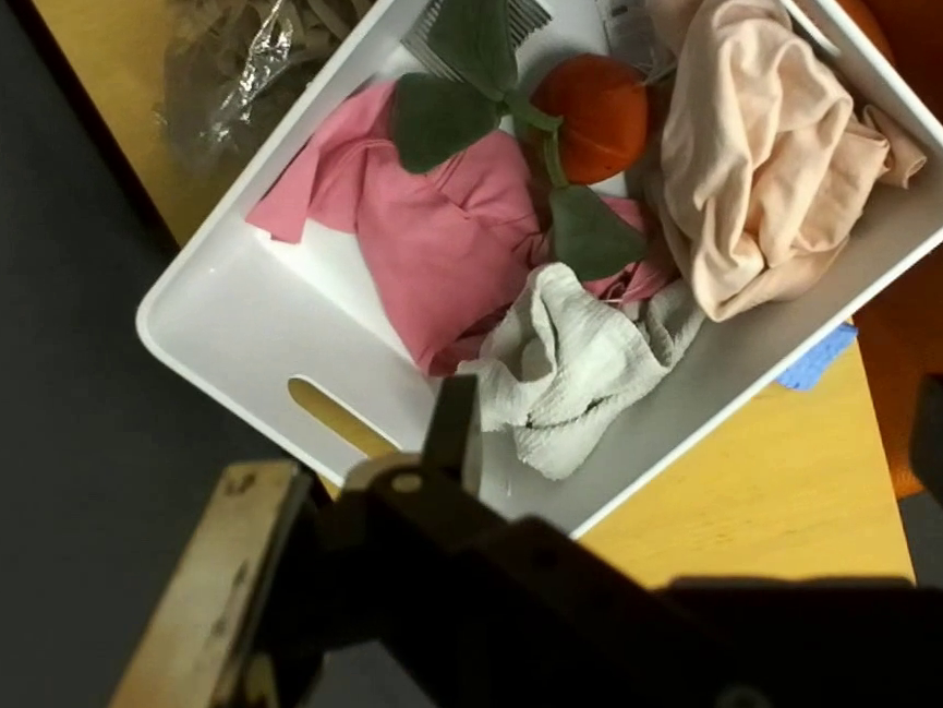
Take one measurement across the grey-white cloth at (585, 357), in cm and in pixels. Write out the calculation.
Real span ~ 10.3 cm
Edges: (515, 303), (639, 399)
Apparent span = sqrt((639 - 515)**2 + (399 - 303)**2) = 157 px
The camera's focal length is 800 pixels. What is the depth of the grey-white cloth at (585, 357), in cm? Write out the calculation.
Depth = focal length * real span / apparent span = 800 * 10.3 / 157 = 52.5 cm
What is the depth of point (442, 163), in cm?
53.2
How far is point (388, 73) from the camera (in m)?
0.527
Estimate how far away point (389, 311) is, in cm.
59.1
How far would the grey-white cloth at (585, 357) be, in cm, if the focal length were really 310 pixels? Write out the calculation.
Depth = focal length * real span / apparent span = 310 * 10.3 / 157 = 20.3 cm
